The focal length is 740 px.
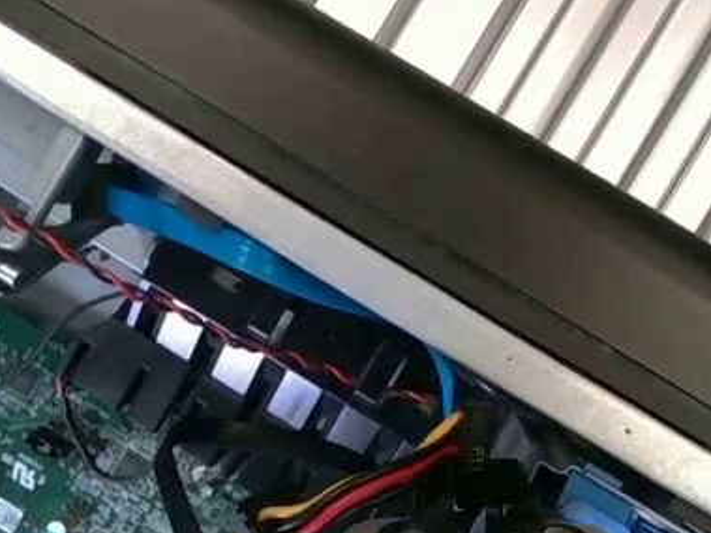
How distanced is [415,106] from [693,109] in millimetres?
215

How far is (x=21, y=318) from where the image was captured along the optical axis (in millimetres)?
327

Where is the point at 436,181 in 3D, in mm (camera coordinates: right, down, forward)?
(17, -17, 151)

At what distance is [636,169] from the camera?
31.7 cm

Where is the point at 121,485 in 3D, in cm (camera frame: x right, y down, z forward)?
(-9.9, 9.3, 32.0)

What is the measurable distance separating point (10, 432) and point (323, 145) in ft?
0.794

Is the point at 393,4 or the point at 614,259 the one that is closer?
the point at 614,259

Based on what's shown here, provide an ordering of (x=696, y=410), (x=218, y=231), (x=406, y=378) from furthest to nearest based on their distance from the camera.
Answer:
(x=406, y=378), (x=218, y=231), (x=696, y=410)

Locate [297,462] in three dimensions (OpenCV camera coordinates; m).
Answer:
(-0.018, 0.060, 0.228)

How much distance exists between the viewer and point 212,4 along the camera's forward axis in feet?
0.517

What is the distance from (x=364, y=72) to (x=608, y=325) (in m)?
0.073

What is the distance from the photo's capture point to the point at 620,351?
14.6 centimetres

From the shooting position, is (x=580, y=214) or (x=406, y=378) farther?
(x=406, y=378)

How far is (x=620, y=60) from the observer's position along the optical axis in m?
0.319

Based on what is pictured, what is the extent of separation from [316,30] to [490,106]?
0.594ft

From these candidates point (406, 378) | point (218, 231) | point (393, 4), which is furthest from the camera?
point (393, 4)

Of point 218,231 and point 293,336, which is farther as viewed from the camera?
point 293,336

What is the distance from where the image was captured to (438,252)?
15.1 centimetres

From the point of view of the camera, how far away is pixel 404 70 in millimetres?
158

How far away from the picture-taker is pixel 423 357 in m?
0.216

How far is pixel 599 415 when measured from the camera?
148mm

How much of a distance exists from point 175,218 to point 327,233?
0.039 m

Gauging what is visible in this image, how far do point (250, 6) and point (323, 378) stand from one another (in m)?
0.107
